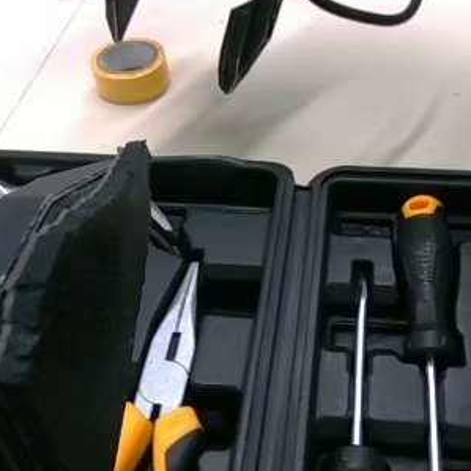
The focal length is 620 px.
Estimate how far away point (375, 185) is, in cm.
29.3
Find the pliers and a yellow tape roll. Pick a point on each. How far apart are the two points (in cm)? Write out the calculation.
Pliers: at (174, 435), depth ≈ 21.5 cm
Yellow tape roll: at (128, 66), depth ≈ 40.8 cm
Difference across the image ≈ 19.4 cm
Depth difference = 40.8 - 21.5 = 19.3 cm
Total distance = sqrt(difference across the image^2 + depth difference^2) = sqrt(19.4^2 + 19.3^2) = 27.4 cm
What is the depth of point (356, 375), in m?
0.232
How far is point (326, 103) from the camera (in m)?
0.406
